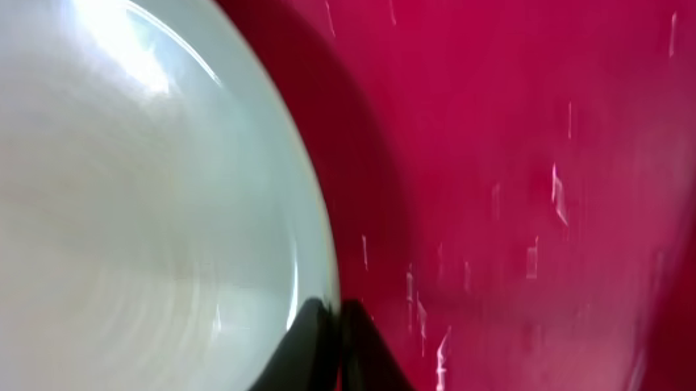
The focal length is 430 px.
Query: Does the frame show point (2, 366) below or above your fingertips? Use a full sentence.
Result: Point (2, 366) appears below the fingertips in the frame.
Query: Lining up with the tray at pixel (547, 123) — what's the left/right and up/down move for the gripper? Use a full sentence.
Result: Move 0.048 metres to the right and 0.039 metres up to align with the tray at pixel (547, 123).
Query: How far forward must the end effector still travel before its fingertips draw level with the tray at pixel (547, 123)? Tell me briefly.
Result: That'd be 0.019 metres.
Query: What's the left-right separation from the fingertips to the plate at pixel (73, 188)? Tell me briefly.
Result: I'd say 0.073 metres to the left.
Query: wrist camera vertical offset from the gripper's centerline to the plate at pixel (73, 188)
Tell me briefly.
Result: Should be 0.015 metres up.
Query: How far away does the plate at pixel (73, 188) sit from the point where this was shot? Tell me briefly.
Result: 0.118 metres from the camera.
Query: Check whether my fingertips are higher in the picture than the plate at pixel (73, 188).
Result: No.
